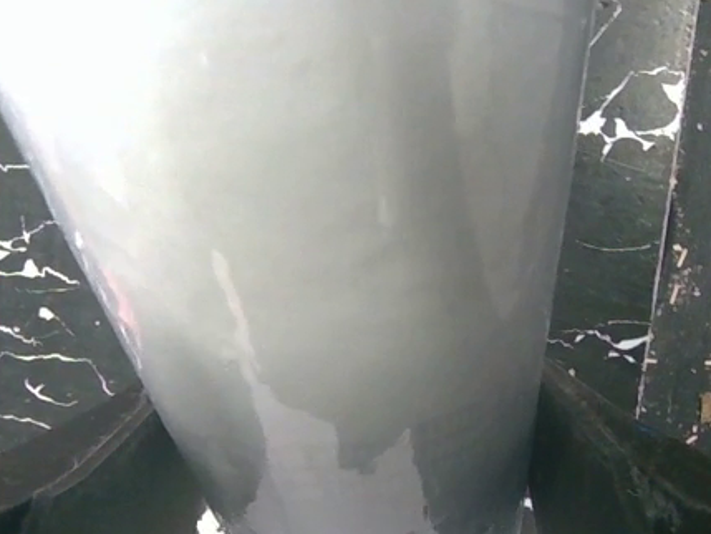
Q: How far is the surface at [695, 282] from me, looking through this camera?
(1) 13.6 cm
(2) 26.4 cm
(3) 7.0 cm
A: 2
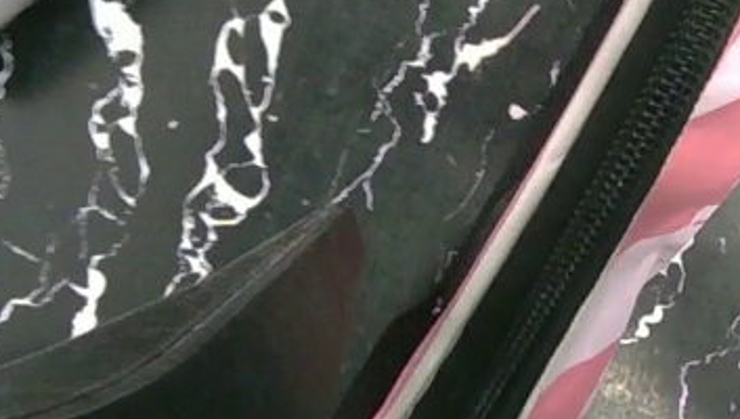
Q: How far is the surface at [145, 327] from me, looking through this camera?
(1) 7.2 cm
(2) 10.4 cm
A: 2
